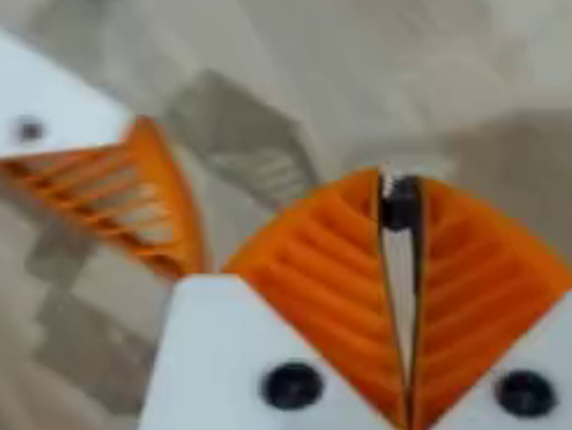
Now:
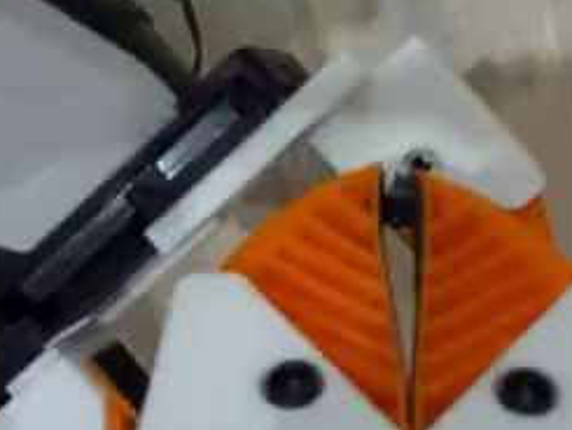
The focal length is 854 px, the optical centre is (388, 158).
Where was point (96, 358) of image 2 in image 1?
out of view
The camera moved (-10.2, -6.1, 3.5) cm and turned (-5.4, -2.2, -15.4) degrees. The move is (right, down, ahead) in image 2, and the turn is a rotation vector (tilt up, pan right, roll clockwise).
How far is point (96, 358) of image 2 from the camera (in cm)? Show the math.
Same point in image 1: out of view, so can't triangulate
Depth ≈ 24.9 cm
